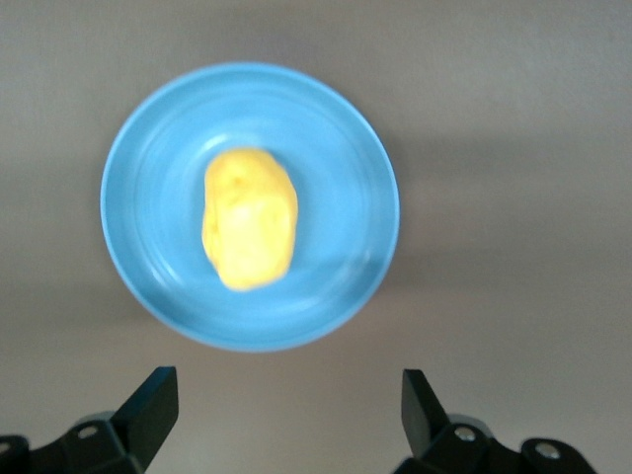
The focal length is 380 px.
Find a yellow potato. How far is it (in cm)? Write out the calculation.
Position in the image: (251, 209)
Edges: (246, 289), (253, 148)
Apparent span = sqrt((253 - 246)^2 + (289 - 148)^2) = 141 px
Physical span ≈ 8.9 cm
Distance from the camera = focal length * physical span / apparent span = 380 * 8.9 / 141 = 24.0 cm
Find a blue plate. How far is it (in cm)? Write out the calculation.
Position in the image: (215, 109)
Edges: (101, 207), (398, 207)
Apparent span = 398 - 101 = 297 px
Physical span ≈ 19.7 cm
Distance from the camera = focal length * physical span / apparent span = 380 * 19.7 / 297 = 25.2 cm
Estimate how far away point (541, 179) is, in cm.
28.8
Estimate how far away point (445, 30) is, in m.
0.252
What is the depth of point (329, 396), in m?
0.331
